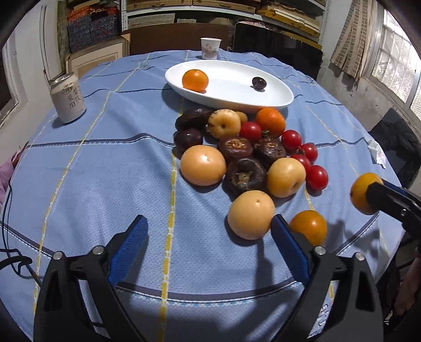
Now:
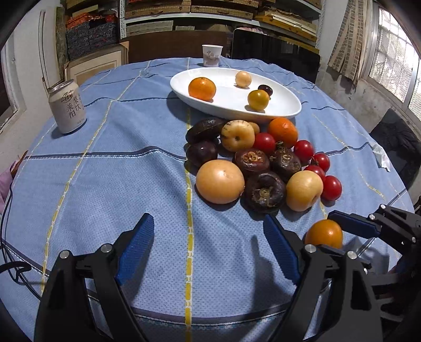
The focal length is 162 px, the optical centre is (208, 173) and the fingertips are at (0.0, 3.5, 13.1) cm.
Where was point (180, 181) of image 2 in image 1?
[166, 165]
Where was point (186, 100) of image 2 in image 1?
[179, 91]
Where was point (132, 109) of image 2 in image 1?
[129, 99]
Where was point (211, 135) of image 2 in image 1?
[199, 124]
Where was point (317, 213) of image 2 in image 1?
[301, 202]
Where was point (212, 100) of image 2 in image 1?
[205, 91]
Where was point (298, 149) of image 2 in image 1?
[285, 138]
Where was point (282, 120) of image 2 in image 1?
[269, 109]
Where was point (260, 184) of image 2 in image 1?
[239, 168]
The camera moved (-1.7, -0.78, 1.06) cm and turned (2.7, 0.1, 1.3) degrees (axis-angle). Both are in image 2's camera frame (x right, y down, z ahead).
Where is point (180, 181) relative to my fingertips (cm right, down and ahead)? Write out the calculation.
In image 1: (166, 165)
Lens distortion: too large to triangulate
Depth ≈ 15.1 cm
Right of the camera = (x − centre x) × depth / focal length = (180 − 208) × 15.1 / 162 = -2.6 cm
Down from the camera = (y − centre y) × depth / focal length = (181 − 173) × 15.1 / 162 = 0.7 cm
From the fingertips = (right, down, depth) − fingertips = (-2.6, 0.7, 15.1) − (0.0, 3.5, 13.1) = (-2.6, -2.8, 2.0) cm
Between the fingers? no
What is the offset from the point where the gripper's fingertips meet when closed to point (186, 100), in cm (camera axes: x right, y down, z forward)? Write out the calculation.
In image 1: (179, 91)
Lens distortion: too large to triangulate
Depth ≈ 21.9 cm
Right of the camera ≈ -3.2 cm
Down from the camera ≈ -10.6 cm
From the fingertips = (right, down, depth) − fingertips = (-3.2, -10.6, 21.9) − (0.0, 3.5, 13.1) = (-3.2, -14.1, 8.8) cm
Between the fingers? no
